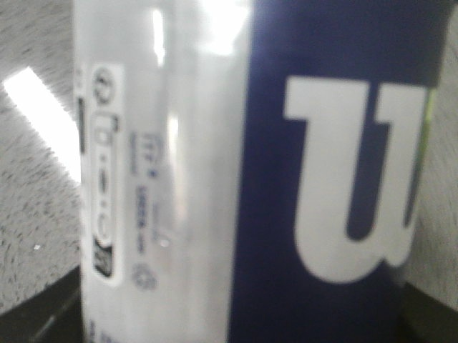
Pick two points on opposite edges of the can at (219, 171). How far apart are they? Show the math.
Real size ~ 6.2 cm
Edge pixels: (81, 171), (418, 171)
Size in the image = 418 - 81 = 337 px
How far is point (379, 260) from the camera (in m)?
0.062
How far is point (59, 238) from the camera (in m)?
0.205
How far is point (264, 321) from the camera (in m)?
0.062
